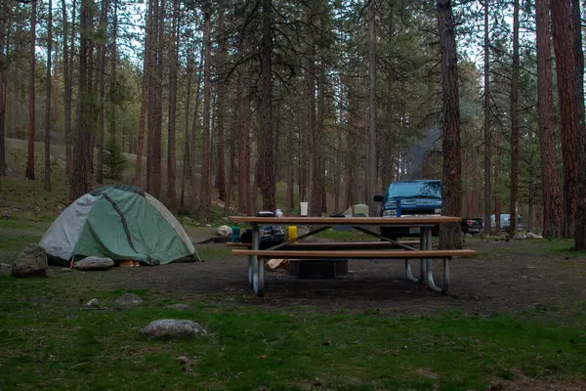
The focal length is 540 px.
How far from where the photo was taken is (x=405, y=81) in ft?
80.7

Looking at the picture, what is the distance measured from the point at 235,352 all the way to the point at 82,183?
13237mm

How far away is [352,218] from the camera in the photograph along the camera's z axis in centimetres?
627

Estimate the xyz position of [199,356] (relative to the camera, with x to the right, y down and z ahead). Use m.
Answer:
(-0.69, 1.19, 3.96)

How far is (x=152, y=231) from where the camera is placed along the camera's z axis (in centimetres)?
1105

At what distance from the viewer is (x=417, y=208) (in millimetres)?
15375

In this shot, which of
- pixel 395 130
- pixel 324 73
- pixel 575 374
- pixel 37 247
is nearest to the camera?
pixel 575 374

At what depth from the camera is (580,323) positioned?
202 inches

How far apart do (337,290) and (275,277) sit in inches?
71.4

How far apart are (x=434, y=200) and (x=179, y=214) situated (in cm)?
1646

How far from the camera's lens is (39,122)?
59.2m

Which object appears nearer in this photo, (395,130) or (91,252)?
(91,252)

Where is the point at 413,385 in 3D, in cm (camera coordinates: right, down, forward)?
(77, 121, 341)

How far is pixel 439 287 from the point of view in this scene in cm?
748

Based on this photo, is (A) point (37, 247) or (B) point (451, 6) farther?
(B) point (451, 6)

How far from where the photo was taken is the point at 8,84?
35562mm

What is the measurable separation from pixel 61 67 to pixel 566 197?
25.1 m

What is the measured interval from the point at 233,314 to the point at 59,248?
5911mm

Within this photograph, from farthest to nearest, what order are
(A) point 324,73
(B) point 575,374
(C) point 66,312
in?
(A) point 324,73 > (C) point 66,312 > (B) point 575,374

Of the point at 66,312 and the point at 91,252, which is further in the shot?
the point at 91,252

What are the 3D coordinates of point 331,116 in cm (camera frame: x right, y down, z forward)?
(199, -406, 2764)

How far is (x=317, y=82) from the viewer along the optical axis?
75.1 ft

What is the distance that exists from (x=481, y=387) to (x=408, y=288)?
4.09m
